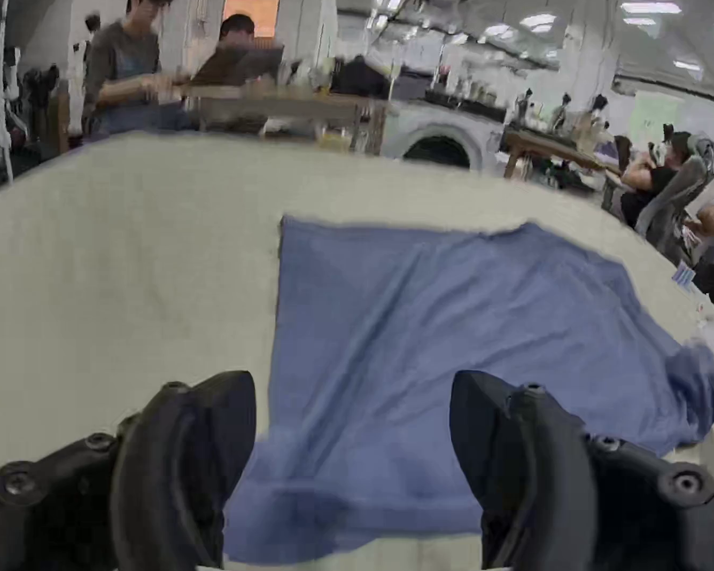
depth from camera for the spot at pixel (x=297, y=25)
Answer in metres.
The depth is 4.155 m.
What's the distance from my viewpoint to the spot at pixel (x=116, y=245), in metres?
Roughly 0.340 m from the viewpoint.
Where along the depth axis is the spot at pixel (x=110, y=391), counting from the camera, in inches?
Its depth is about 7.7 in.
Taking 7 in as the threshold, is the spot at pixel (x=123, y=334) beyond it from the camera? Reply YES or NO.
YES
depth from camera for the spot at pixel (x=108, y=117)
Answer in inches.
37.0 in, roughly.
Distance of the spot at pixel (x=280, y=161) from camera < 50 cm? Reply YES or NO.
NO
